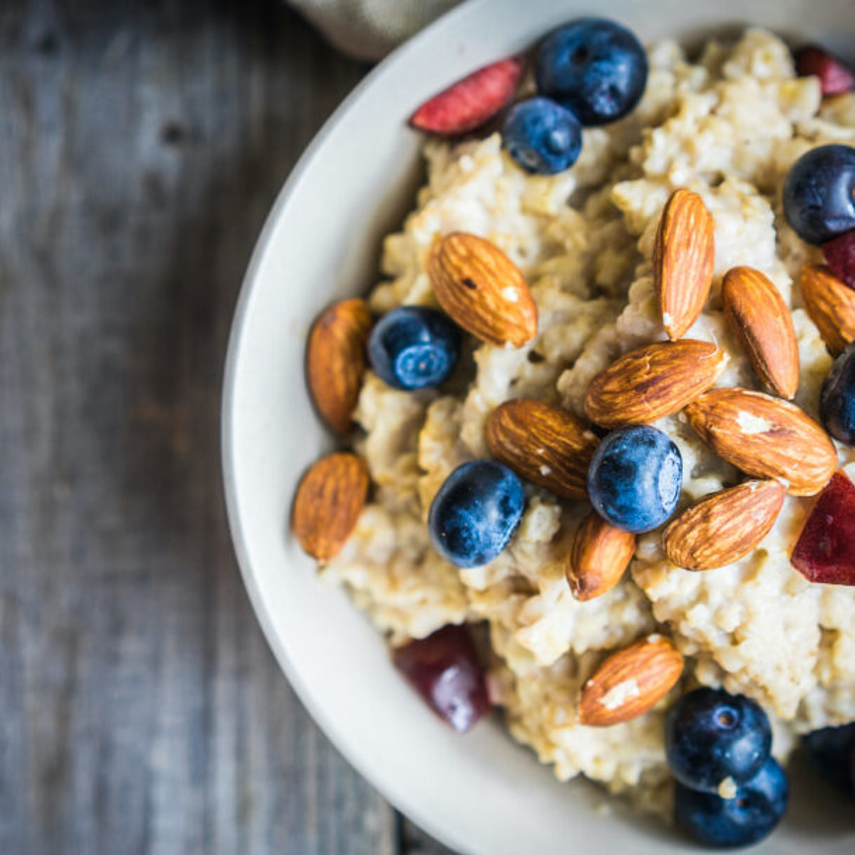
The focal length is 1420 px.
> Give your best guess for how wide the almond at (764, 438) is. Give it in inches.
Approx. 0.5 in
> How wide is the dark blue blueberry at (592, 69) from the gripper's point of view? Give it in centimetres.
Approx. 1.8 cm
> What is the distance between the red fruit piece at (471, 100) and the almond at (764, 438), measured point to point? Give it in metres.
Approx. 0.073 m
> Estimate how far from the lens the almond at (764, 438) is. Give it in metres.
Approx. 0.205 m
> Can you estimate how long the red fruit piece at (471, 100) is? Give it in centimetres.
Approx. 2.0 cm
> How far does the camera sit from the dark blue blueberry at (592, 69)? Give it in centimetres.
Approx. 22.3 cm
